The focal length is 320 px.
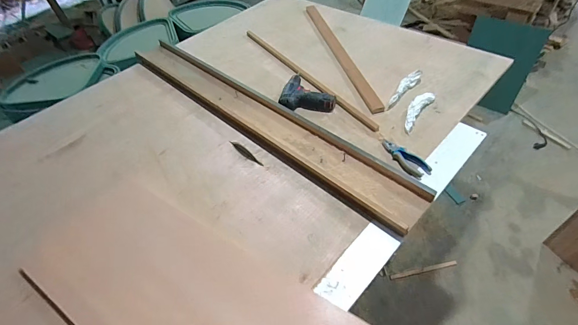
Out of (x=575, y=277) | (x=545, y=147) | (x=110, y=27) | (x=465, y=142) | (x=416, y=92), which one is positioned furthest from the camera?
(x=110, y=27)

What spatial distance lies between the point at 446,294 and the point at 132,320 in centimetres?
126.6

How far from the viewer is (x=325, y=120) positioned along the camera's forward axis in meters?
1.028

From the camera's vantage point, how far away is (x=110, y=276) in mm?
741

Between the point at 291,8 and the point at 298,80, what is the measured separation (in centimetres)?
59.4

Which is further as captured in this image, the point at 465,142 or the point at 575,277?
the point at 575,277

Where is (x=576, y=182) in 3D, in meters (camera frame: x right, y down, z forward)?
(1.484, 0.102, 1.654)

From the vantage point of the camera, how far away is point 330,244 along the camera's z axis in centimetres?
75.7

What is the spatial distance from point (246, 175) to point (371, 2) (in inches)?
69.66

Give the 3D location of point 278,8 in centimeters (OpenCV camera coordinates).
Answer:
(-4.9, -73.4, 153.0)

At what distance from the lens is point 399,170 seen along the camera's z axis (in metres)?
0.858

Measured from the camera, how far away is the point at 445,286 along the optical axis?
1.421m

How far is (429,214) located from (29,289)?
5.207ft

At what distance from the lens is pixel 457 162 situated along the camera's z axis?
2.908ft

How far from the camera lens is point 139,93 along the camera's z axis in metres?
1.207

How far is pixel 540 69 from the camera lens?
88.67 inches

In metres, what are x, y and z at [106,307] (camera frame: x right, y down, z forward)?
(-0.395, 0.315, 0.694)

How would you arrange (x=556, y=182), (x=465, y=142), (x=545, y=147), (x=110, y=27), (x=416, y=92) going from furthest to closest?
1. (x=110, y=27)
2. (x=545, y=147)
3. (x=556, y=182)
4. (x=416, y=92)
5. (x=465, y=142)

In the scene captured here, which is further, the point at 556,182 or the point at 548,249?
the point at 556,182

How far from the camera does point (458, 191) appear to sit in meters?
1.731

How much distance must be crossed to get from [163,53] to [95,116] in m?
0.385

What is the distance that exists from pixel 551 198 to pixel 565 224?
304 millimetres
